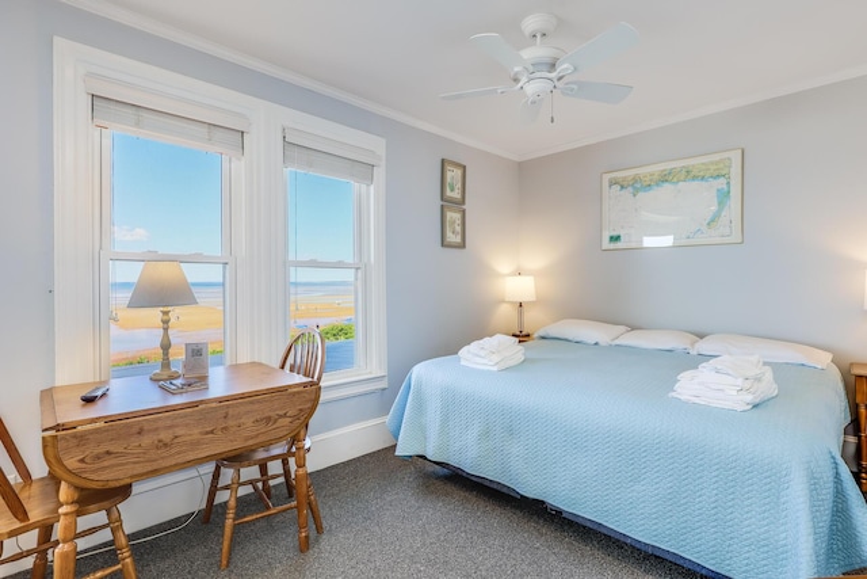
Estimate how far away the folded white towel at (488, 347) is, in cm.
244.1
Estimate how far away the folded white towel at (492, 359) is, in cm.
241.0
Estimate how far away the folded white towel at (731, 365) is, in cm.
177.1
